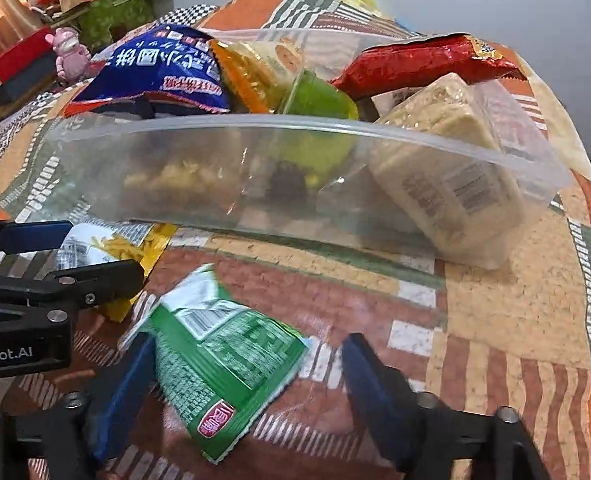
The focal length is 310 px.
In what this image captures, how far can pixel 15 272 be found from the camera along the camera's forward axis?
14.9cm

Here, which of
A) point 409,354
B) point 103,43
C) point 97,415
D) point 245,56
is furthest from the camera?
point 103,43

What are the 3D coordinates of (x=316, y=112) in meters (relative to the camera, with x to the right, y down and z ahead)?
(0.011, -0.056, 0.128)

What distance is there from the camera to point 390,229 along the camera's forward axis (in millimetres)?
144

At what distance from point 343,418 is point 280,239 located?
92 mm

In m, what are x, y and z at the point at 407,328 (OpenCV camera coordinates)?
(0.050, 0.037, 0.125)

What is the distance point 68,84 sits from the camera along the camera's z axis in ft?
2.28

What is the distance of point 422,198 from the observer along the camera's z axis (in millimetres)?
123

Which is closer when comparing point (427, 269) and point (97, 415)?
point (97, 415)

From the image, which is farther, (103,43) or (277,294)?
(103,43)

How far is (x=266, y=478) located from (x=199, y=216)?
131 mm

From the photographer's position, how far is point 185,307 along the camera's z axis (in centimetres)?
11.1

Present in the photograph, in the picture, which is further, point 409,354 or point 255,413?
point 409,354

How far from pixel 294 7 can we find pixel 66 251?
0.65 meters

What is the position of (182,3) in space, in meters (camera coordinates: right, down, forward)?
(-0.548, -1.325, 1.244)

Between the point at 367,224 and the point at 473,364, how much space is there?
3.24 inches

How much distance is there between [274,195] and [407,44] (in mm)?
120

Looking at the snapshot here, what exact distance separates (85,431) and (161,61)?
0.16 m

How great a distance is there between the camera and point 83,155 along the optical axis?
0.13 m

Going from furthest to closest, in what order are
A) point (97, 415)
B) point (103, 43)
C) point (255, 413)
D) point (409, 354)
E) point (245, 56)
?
point (103, 43) > point (245, 56) > point (409, 354) > point (255, 413) > point (97, 415)

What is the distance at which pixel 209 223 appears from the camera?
0.537 ft

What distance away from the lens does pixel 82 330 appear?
0.13 m

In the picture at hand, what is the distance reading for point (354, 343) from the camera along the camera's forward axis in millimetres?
103
